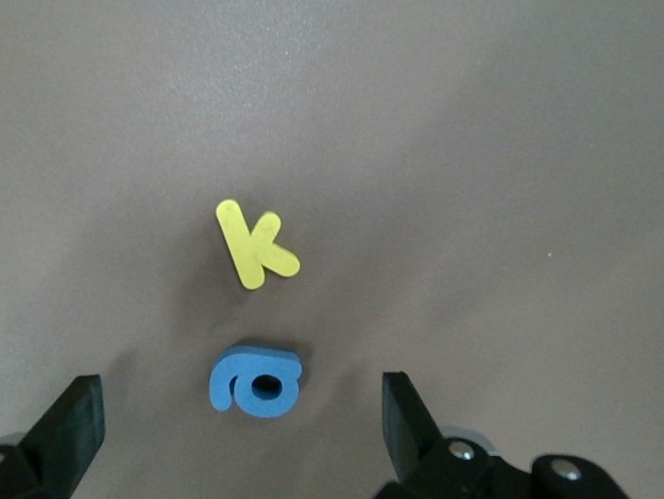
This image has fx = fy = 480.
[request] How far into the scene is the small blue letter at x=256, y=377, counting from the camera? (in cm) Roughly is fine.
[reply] 17
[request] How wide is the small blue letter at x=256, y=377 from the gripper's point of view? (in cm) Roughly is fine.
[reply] 3
